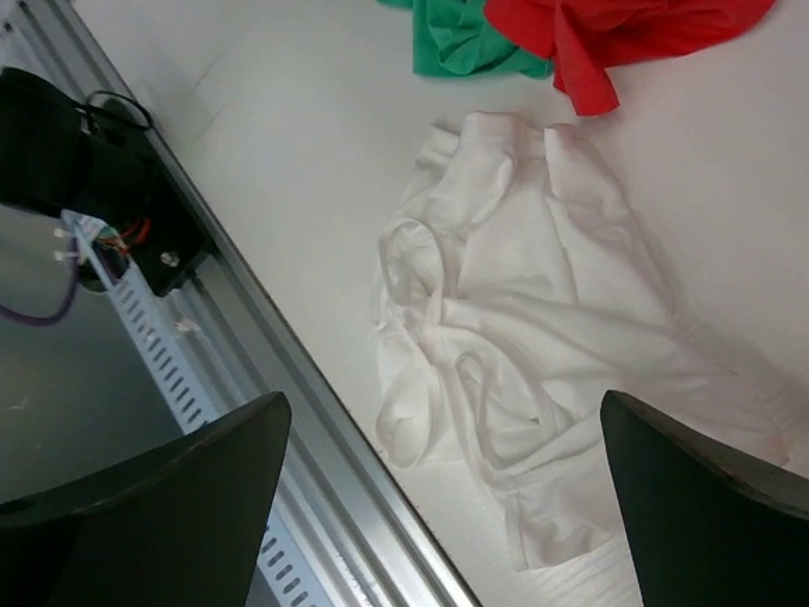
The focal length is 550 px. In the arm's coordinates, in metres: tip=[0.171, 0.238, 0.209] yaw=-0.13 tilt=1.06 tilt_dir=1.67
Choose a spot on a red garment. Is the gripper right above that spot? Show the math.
Red garment: at (590, 35)
Where the gripper would land: (565, 411)
Offset right in the picture ≈ 0.026 m
Offset up in the picture ≈ 0.211 m
Picture right, in the arm's axes = (cos(yaw), sin(yaw)) = (cos(-0.13), sin(-0.13)) = (0.992, -0.130)
Picture up, in the arm's axes = (-sin(yaw), cos(yaw)) = (0.130, 0.992)
Move = offset right × picture right + offset up × picture up = 0.026 × (0.992, -0.130) + 0.211 × (0.130, 0.992) = (0.053, 0.206) m
Goal = tip + move = (0.171, 0.238) + (0.053, 0.206) = (0.224, 0.444) m
Distance to move = √(0.053² + 0.206²) = 0.213 m
Lined up (within 0.02 m)? 0.213 ≥ 0.02, so no
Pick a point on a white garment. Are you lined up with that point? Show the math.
White garment: at (525, 304)
Where the gripper would land: (565, 411)
Offset right in the picture ≈ -0.024 m
Offset up in the picture ≈ 0.064 m
Picture right, in the arm's axes = (cos(yaw), sin(yaw)) = (cos(-0.13), sin(-0.13)) = (0.992, -0.130)
Picture up, in the arm's axes = (-sin(yaw), cos(yaw)) = (0.130, 0.992)
Move = offset right × picture right + offset up × picture up = -0.024 × (0.992, -0.130) + 0.064 × (0.130, 0.992) = (-0.015, 0.067) m
Goal = tip + move = (0.171, 0.238) + (-0.015, 0.067) = (0.156, 0.305) m
Distance to move = √((-0.015)² + 0.067²) = 0.069 m
Lined up (within 0.02 m)? 0.069 ≥ 0.02, so no
